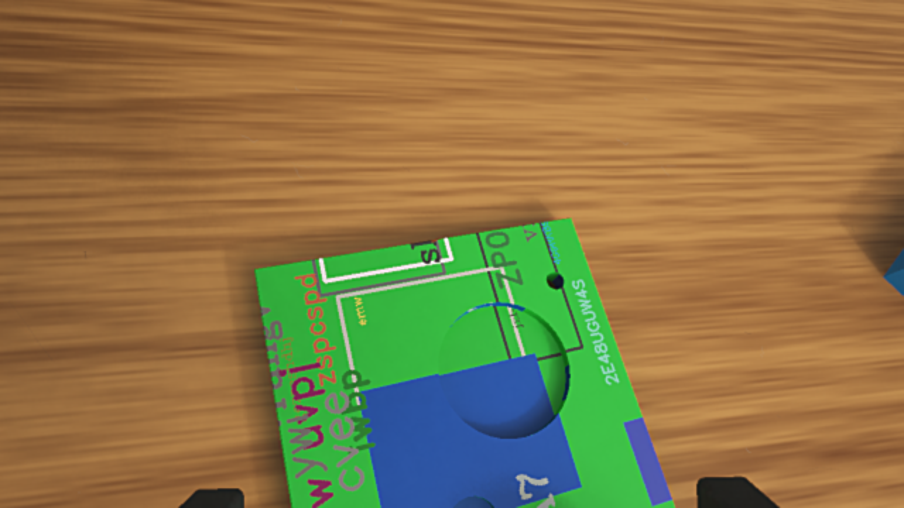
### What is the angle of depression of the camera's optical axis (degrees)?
approx. 64°

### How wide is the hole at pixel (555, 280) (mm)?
approx. 8 millimetres

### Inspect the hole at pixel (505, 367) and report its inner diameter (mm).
approx. 51 millimetres

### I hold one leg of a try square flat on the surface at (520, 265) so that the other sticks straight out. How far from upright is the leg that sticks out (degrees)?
approx. 0°

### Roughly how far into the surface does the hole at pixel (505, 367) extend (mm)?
approx. 5 millimetres

